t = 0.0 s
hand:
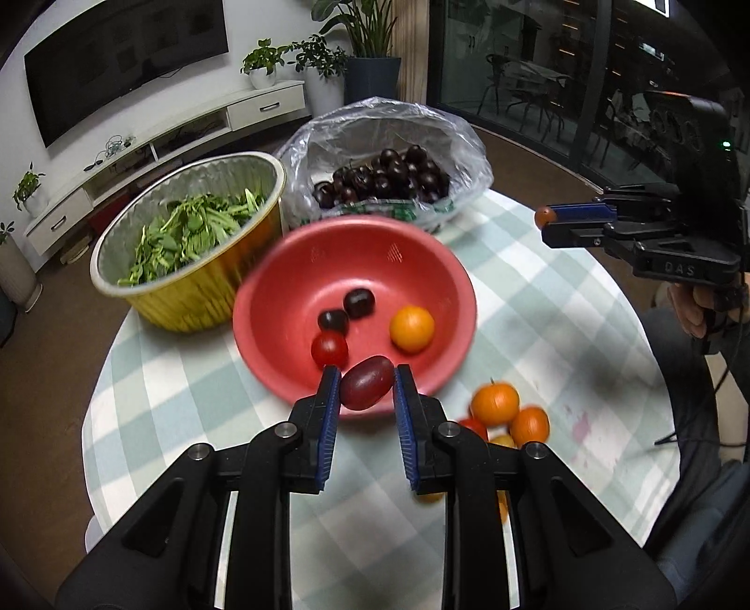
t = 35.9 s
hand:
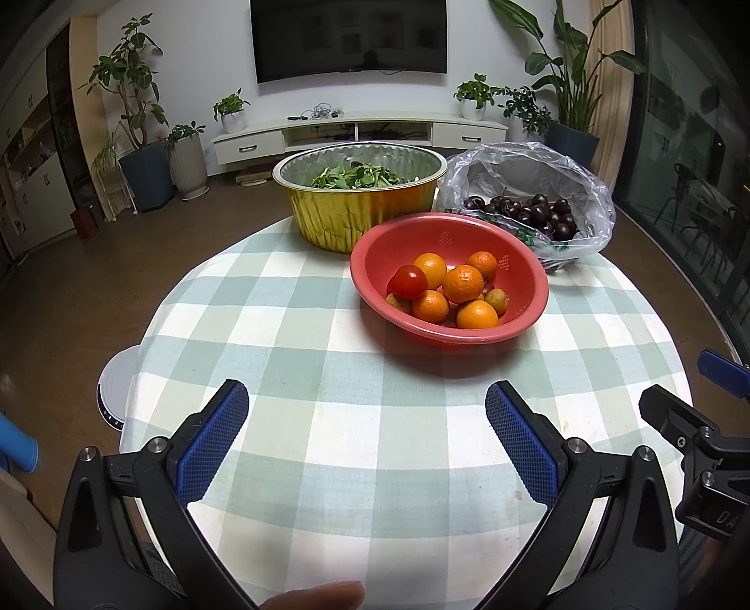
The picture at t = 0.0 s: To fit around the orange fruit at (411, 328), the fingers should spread 4 cm.
